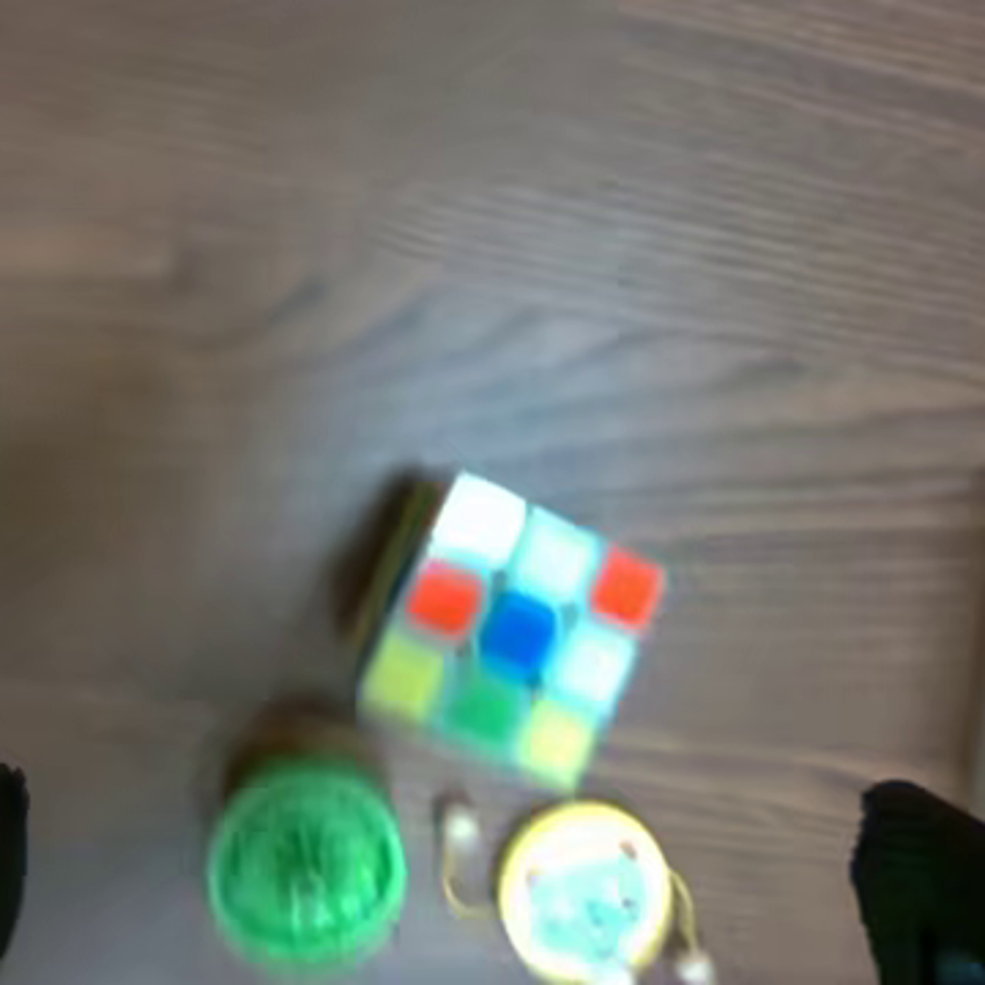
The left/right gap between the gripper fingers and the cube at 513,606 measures 15 mm right.
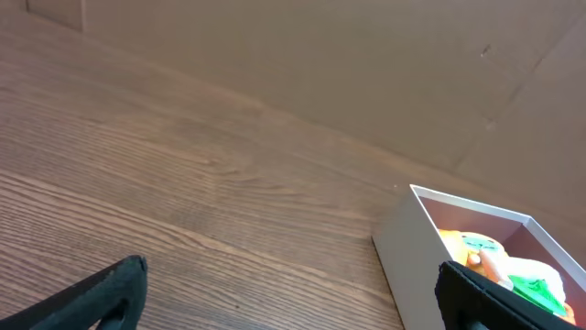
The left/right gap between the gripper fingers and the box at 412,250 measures 122 mm right.
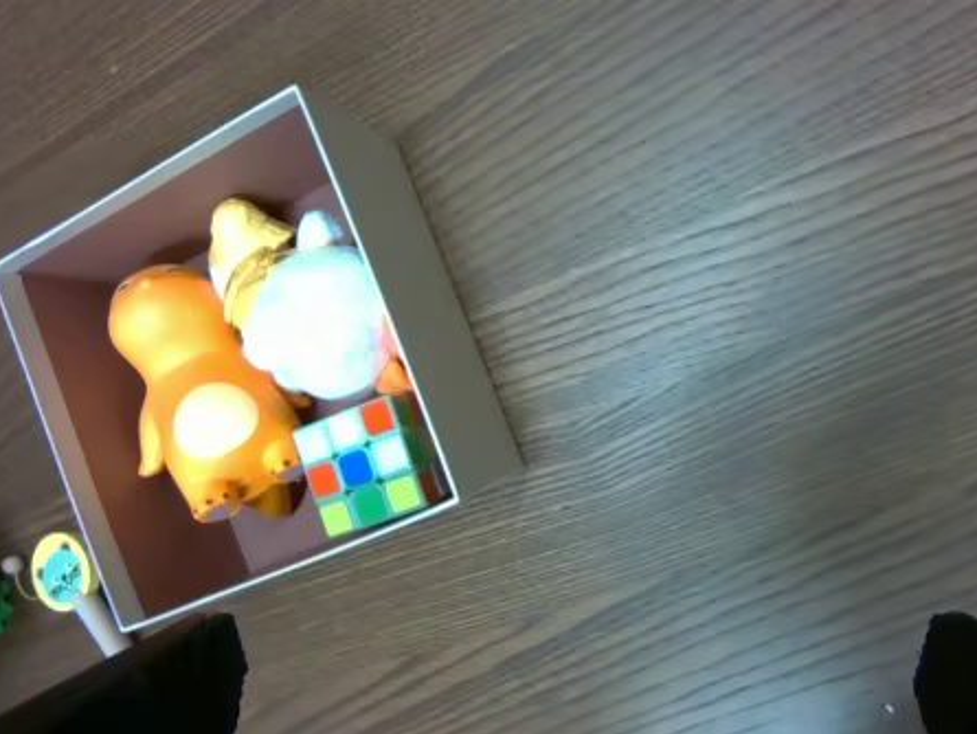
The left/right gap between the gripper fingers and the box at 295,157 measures 141 mm left.
